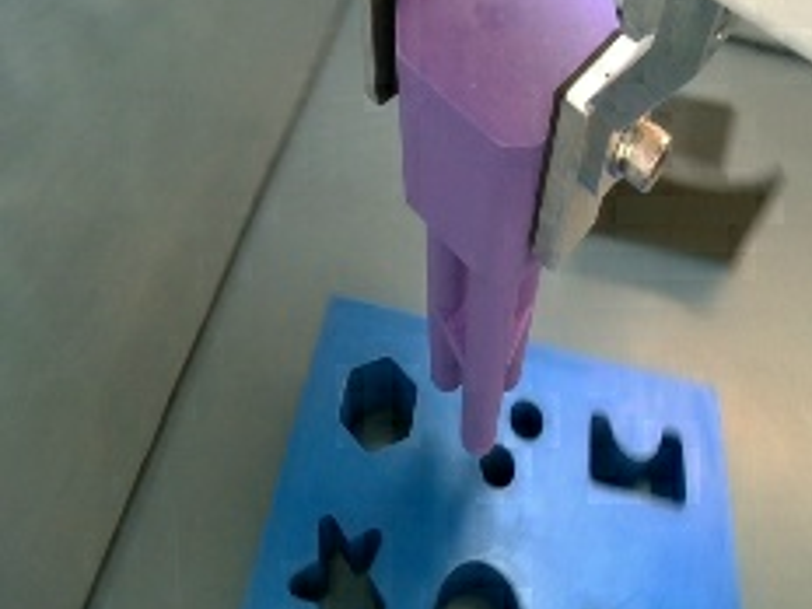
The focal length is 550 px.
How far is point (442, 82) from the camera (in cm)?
13.6
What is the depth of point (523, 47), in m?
0.139
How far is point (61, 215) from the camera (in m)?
0.296
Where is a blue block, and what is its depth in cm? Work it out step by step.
Position in the image: (600, 537)
Endpoints: (278, 500), (726, 500)
Span in pixels = 726 − 278 = 448 px
Real span ≈ 22.7 cm
Distance = focal length × real span ÷ span in pixels = 550 × 22.7 ÷ 448 = 27.9 cm
